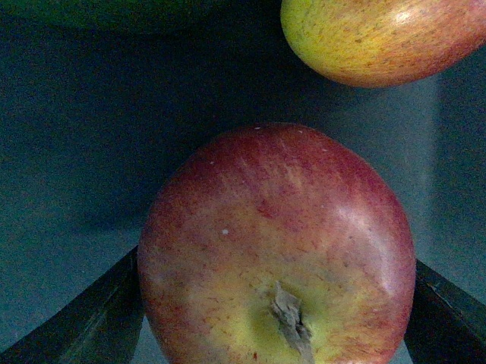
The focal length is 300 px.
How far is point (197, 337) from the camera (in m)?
0.064
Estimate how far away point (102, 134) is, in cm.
11.8
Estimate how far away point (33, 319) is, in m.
0.122
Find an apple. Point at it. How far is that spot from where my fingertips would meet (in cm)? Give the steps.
Where the fingertips would meet: pixel (266, 253), depth ~ 10.0 cm
Apple: pixel (277, 228), depth ~ 6.1 cm
Forward = object depth - fingertip depth = 6.1 - 10.0 = -3.9 cm
Right of the fingertips ~ -0.1 cm
Down from the fingertips ~ -1.4 cm
Distance = sqrt(forward**2 + right**2 + down**2) = sqrt((-3.9)**2 + (-0.1)**2 + (-1.4)**2) = 4.1 cm
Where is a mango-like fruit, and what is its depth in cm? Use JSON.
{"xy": [387, 39], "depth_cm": 7.8}
